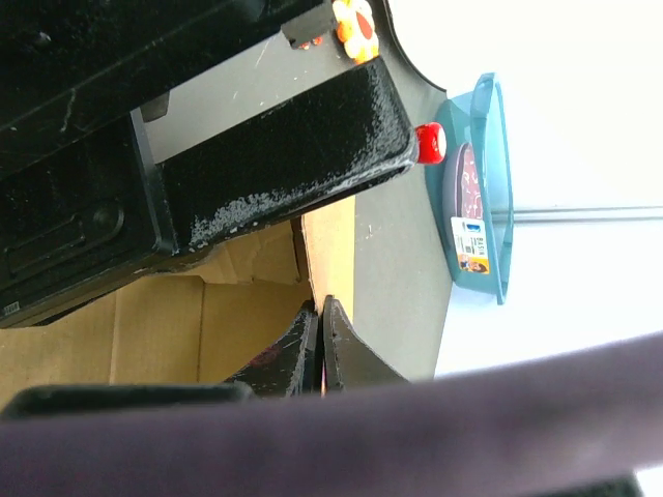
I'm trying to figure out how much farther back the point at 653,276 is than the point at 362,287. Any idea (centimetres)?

~26.7 centimeters.

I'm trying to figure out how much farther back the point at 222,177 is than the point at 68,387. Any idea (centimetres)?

~4.7 centimeters.

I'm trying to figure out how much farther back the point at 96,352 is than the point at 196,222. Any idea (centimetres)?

~8.5 centimeters.

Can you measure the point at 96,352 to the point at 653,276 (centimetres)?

~79.9 centimeters.

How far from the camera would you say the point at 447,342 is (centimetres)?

~70.8 centimeters.

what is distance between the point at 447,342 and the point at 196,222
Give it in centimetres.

~68.7 centimeters.

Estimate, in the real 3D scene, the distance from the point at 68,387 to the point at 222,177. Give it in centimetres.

~5.4 centimeters.

